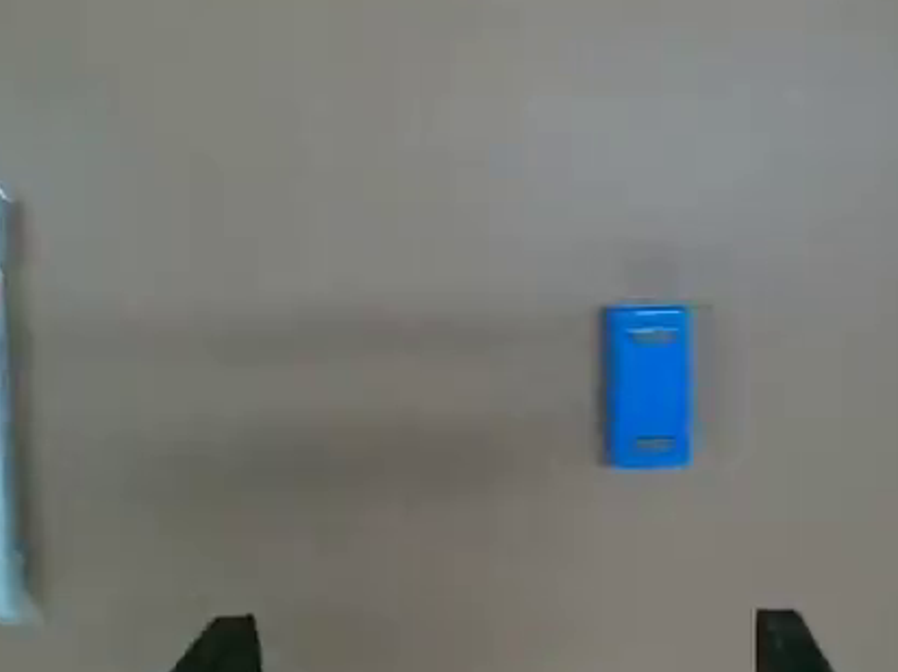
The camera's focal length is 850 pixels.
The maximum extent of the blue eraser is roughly 0.11 m.
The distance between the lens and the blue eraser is 0.56 m.
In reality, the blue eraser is 0.06 m wide.
